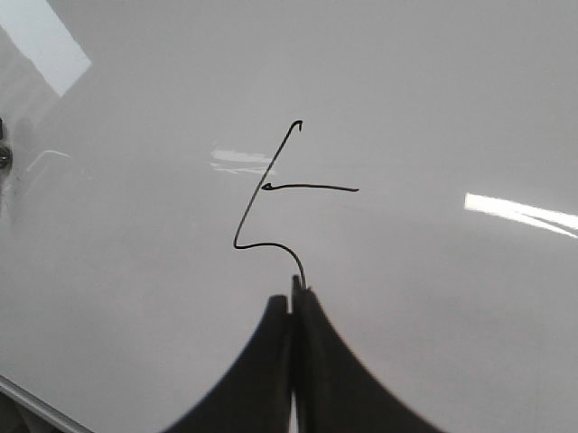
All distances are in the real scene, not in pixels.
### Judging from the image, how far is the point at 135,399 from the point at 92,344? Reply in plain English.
Straight-line distance, the point at 135,399 to the point at 92,344: 0.079 m.

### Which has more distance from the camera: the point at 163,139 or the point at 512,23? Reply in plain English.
Depth comparison of the point at 512,23 and the point at 163,139: the farther is the point at 163,139.

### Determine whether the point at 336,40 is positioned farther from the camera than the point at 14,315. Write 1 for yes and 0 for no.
0

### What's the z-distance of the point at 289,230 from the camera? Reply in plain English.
The picture puts the point at 289,230 at a depth of 0.397 m.

